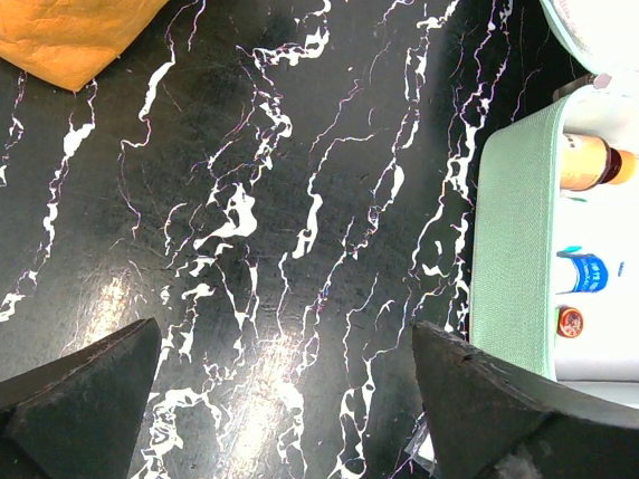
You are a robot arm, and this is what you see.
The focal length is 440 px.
required lateral move for the bottle seen at column 591, row 162: right
the bottle seen at column 591, row 162 ahead of fingertips along the gripper's pointing direction (millimeters): 198
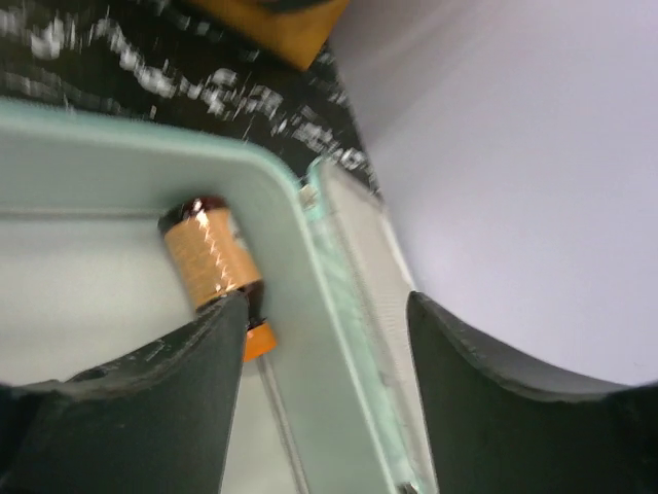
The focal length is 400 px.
required lateral move for the brown bottle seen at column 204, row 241: left
the brown bottle ahead of fingertips along the gripper's pointing direction (millimeters): 72
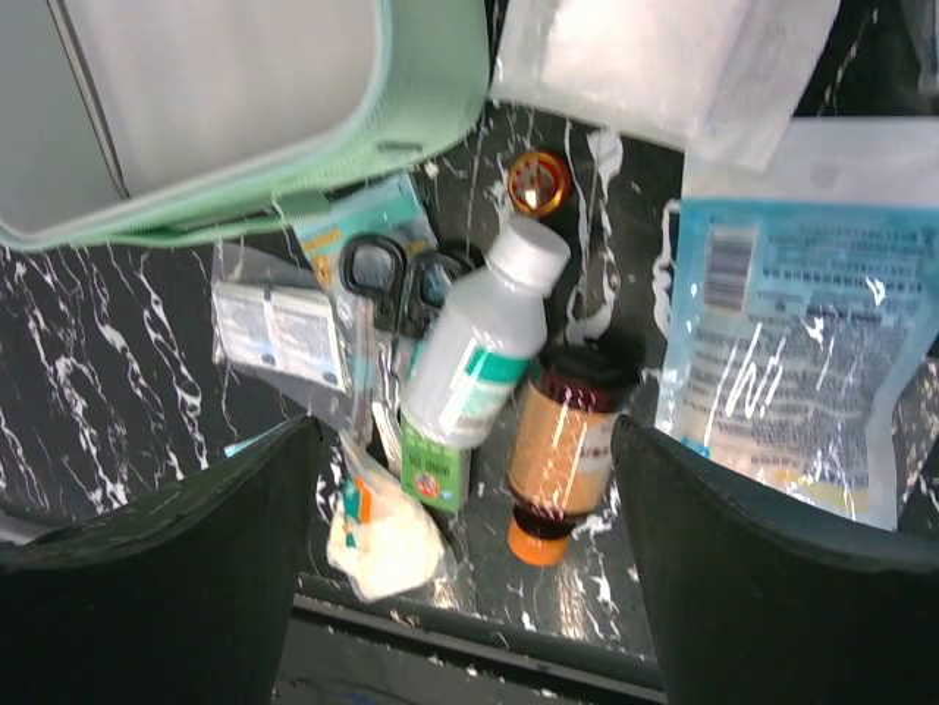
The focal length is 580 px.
required lateral move for the brown bottle seen at column 575, row 395: right
the white bottle seen at column 490, row 329 ahead of fingertips along the gripper's pointing direction (millimeters): 74
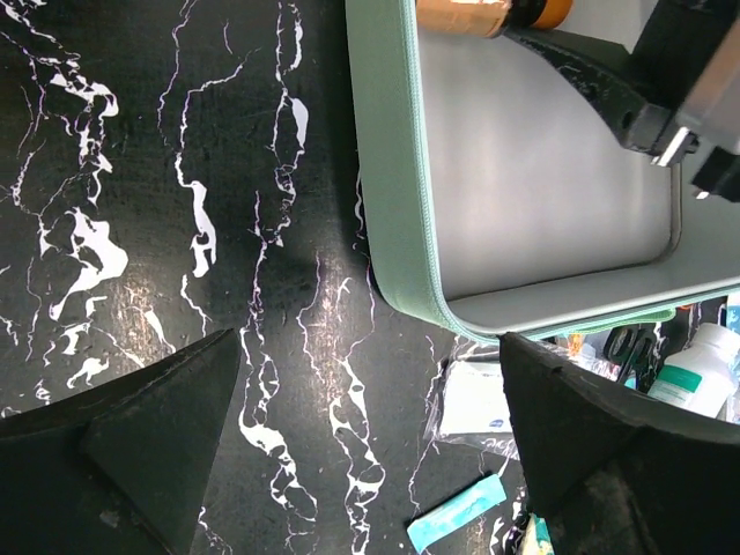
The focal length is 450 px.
required lateral move for the white bottle seen at column 695, row 382: right
the white bottle seen at column 695, row 382 ahead of fingertips along the gripper's pointing direction (millimeters): 74
